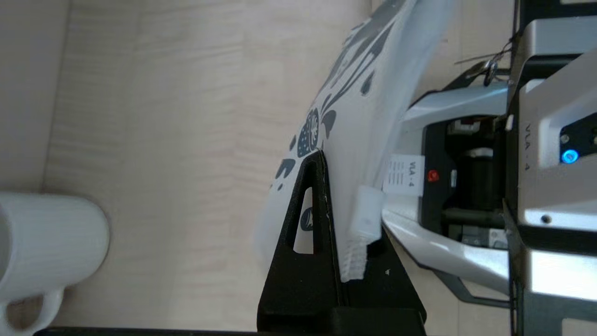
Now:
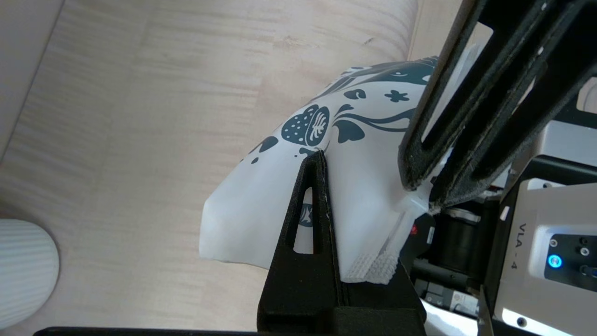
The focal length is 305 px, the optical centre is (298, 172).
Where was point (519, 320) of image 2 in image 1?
[543, 218]
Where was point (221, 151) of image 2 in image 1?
[222, 104]
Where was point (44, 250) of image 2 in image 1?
[94, 215]
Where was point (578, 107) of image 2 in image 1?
[563, 2]
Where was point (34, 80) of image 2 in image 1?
[59, 85]
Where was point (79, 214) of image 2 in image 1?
[115, 185]
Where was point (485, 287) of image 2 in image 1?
[506, 199]
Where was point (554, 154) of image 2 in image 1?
[546, 52]
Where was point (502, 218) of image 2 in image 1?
[508, 128]
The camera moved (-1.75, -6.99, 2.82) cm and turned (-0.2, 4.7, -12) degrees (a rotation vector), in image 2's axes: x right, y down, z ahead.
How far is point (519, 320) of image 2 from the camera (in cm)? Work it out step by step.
Match in image 1: (543, 218)
Lens distortion: small
With the camera's turn undone = (543, 218) rotated by (0.2, -4.7, 12) degrees = (491, 259)
Disparity in y = 259 − 320 = -61 px
Pixels from centre = 259 − 172 = 87 px
Depth = (focal length × move down − pixels from centre × move ahead) ÷ disparity = (305 × (-6.99) − 87 × 2.82) ÷ (-61) = (-2131.95 − 245.34) ÷ (-61) = -2377.29 ÷ (-61) = 39.0 cm
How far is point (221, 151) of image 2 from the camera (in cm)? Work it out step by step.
Match in image 1: (222, 104)
Lens distortion: small
With the camera's turn undone = (222, 104) rotated by (0.2, -4.7, 12) degrees = (211, 84)
Disparity in y = 84 − 151 = -67 px
Pixels from centre = 84 − 172 = -88 px
Depth = (focal length × move down − pixels from centre × move ahead) ÷ disparity = (305 × (-6.99) − (-88) × 2.82) ÷ (-67) = (-2131.95 − (-248.16)) ÷ (-67) = -1883.79 ÷ (-67) = 28.1 cm
